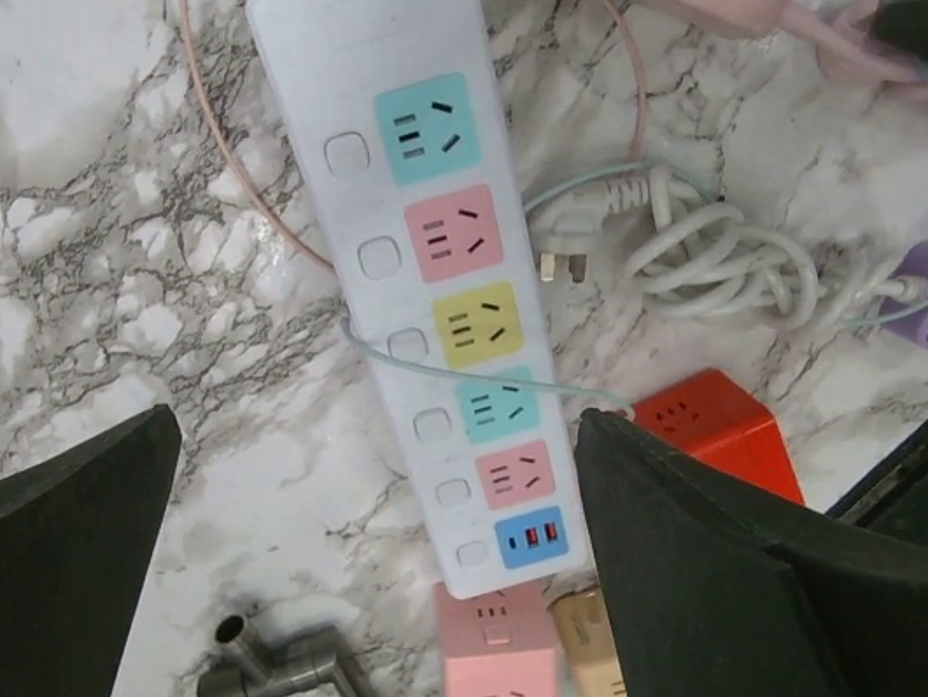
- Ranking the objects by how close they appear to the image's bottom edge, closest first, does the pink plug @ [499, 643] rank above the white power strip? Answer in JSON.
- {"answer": "yes"}
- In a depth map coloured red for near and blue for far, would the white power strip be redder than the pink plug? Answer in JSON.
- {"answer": "yes"}
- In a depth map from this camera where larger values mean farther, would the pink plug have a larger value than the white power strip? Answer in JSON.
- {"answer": "yes"}
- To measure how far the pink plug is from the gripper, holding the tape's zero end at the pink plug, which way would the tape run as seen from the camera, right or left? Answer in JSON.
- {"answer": "left"}
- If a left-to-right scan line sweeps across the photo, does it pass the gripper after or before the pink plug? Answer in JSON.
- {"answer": "before"}
